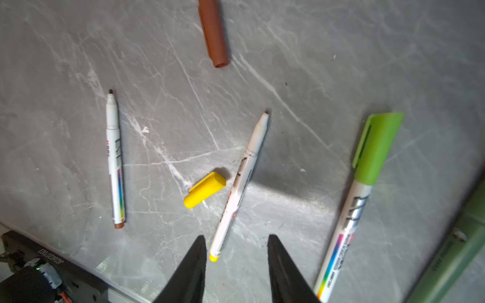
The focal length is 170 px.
After turning the image a quarter turn clockwise, would the brown cap at pixel (209, 16) sit above or below the lime pen at pixel (383, 124)? Above.
Is it false that the green pen at pixel (438, 276) sits right of the photo's centre? No.
Which side, right or left, should the arm veer to avoid clipping the lime pen at pixel (383, 124)? Left.
If the wrist camera were aimed at the brown cap at pixel (209, 16), which way should it pan to aim at the green pen at pixel (438, 276), right or left? Right.
